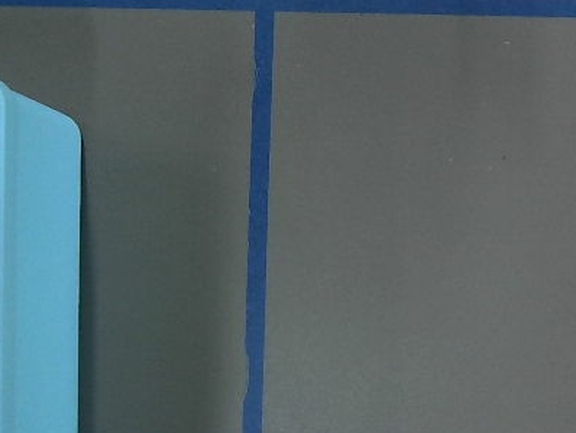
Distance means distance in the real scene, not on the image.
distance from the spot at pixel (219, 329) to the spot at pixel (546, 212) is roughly 0.187 metres
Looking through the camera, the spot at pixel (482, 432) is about 0.363 metres away.
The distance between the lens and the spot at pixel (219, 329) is 0.366 metres.
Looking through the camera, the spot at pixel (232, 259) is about 0.363 metres away.
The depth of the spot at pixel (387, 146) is 0.355 metres.
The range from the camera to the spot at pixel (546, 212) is 0.353 metres.
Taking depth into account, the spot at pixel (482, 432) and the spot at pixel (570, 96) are 0.186 metres apart.
